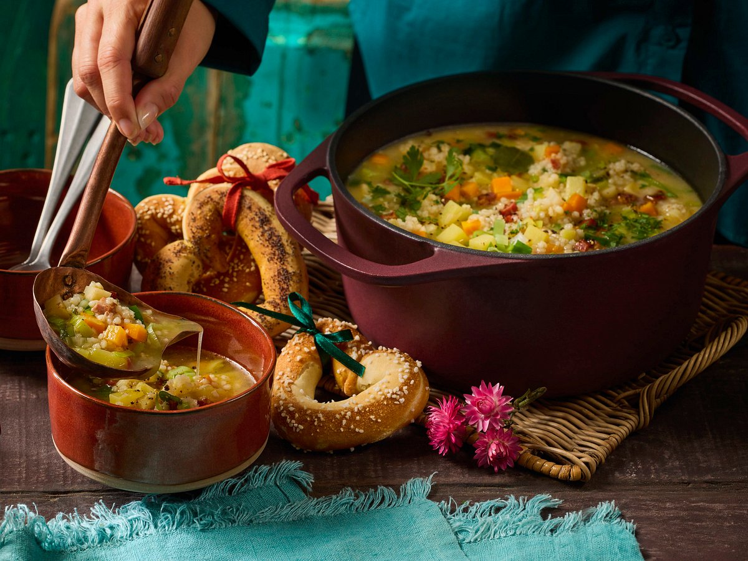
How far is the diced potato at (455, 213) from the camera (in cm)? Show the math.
Edges: (440, 213), (471, 213)
True span across the line of sight ~ 2.0 cm
Span in the image = 471 - 440 = 31 px
Focal length ~ 1500 px
Depth = focal length * true span / span in the image = 1500 * 2.0 / 31 = 96.8 cm
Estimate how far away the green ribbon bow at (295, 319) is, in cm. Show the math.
Edges: (252, 304), (360, 376)
True span across the line of sight ~ 8.1 cm
Span in the image = sqrt((360 - 252)**2 + (376 - 304)**2) = 130 px
Depth = focal length * true span / span in the image = 1500 * 8.1 / 130 = 93.5 cm
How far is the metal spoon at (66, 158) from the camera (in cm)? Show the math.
Edges: (72, 79), (14, 270)
True span across the line of sight ~ 12.8 cm
Span in the image = sqrt((72 - 14)**2 + (270 - 79)**2) = 200 px
Depth = focal length * true span / span in the image = 1500 * 12.8 / 200 = 96.0 cm
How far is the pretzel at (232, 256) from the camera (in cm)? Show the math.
Edges: (135, 248), (307, 276)
True span across the line of sight ~ 11.5 cm
Span in the image = sqrt((307 - 135)**2 + (276 - 248)**2) = 174 px
Depth = focal length * true span / span in the image = 1500 * 11.5 / 174 = 99.1 cm
